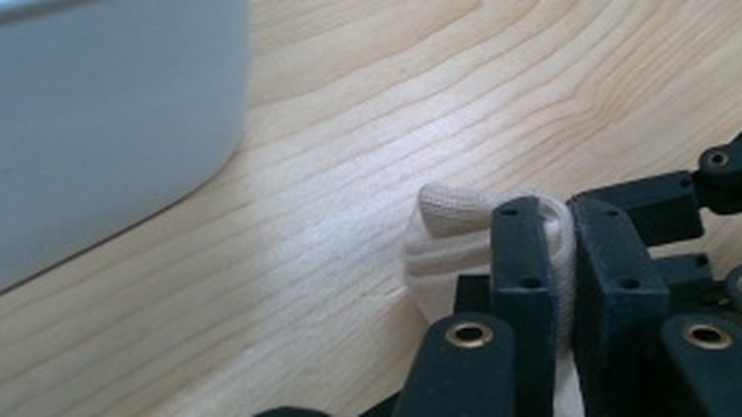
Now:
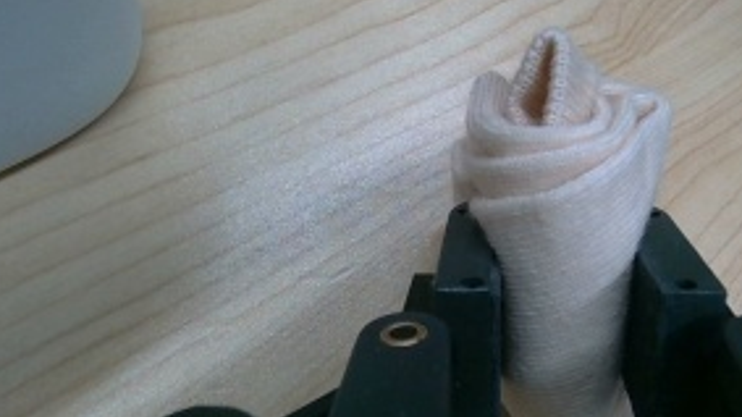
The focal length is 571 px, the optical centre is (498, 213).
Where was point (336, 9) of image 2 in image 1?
[378, 91]
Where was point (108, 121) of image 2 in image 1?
[217, 178]
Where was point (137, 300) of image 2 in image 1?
[247, 310]
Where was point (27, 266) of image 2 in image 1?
[167, 285]
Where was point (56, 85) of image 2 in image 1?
[198, 152]
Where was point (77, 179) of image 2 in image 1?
[197, 221]
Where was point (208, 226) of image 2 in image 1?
[294, 256]
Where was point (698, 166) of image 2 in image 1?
hidden
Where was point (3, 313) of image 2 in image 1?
[154, 319]
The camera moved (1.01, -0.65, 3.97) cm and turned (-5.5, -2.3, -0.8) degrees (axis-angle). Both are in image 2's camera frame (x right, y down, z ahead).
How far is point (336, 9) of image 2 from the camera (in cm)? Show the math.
Same point in image 1: (378, 91)
Lens distortion: small
With the camera's turn undone = (378, 91) rotated by (5.5, 2.3, 0.8) degrees = (401, 32)
Disparity in x = 401 − 336 = 65 px
Pixels from centre = 401 − 498 = -97 px
Depth = (focal length × move right − pixels from centre × move ahead) / disparity = (571 × 1.01 − (-97) × 3.97) / 65 = (576.71 − (-385.09)) / 65 = 961.8 / 65 = 14.8 cm
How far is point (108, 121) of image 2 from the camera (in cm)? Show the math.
Same point in image 1: (217, 178)
Lens distortion: small
With the camera's turn undone = (217, 178) rotated by (5.5, 2.3, 0.8) degrees = (243, 120)
Disparity in x = 243 − 108 = 135 px
Pixels from centre = 243 − 498 = -255 px
Depth = (focal length × move right − pixels from centre × move ahead) / disparity = (571 × 1.01 − (-255) × 3.97) / 135 = (576.71 − (-1012.35)) / 135 = 1589.06 / 135 = 11.8 cm
